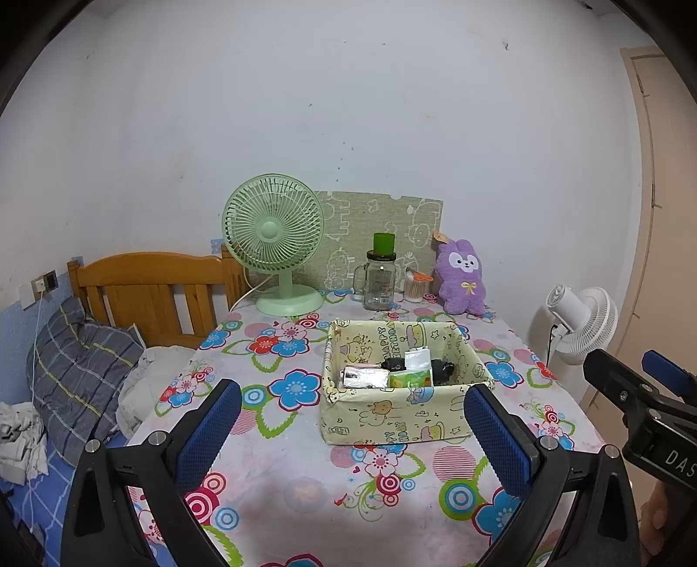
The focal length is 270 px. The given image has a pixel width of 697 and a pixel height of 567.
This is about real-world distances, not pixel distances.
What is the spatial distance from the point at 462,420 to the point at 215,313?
797mm

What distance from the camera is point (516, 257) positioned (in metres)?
0.76

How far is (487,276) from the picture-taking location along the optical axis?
0.79m

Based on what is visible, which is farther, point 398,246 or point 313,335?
point 398,246

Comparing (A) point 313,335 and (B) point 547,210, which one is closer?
(A) point 313,335

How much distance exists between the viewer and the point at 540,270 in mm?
775

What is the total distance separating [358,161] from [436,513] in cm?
75.5

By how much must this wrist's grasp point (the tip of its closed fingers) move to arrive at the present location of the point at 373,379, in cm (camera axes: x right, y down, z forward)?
(2.6, 4.8, 15.9)

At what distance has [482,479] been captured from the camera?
242 mm

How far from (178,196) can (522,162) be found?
1088 millimetres

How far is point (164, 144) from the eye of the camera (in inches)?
22.96

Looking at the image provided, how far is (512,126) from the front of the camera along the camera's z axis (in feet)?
1.92

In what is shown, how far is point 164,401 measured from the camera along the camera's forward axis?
327 mm

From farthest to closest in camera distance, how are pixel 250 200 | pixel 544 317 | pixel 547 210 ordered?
pixel 544 317
pixel 547 210
pixel 250 200

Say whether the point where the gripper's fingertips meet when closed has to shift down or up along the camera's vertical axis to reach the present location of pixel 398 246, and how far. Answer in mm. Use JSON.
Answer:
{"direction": "up", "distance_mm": 203}

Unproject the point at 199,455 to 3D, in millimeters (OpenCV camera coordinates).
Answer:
(-49, 49, 67)

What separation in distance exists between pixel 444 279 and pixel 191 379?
2.070 ft

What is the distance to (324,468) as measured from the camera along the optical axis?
0.27m

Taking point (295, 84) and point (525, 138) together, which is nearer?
point (295, 84)

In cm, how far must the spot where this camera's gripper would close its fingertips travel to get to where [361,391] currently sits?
13.8

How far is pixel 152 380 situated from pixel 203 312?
35.7 cm

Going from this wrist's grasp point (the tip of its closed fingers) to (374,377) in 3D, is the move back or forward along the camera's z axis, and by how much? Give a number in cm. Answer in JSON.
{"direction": "forward", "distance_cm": 16.0}

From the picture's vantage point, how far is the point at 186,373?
0.39 meters

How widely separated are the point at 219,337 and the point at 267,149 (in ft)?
1.68

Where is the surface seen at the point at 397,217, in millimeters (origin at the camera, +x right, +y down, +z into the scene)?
(129, -244, 717)

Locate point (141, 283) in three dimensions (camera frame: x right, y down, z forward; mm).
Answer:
(-744, -75, 736)

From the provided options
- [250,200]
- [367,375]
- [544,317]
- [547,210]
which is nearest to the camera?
[367,375]
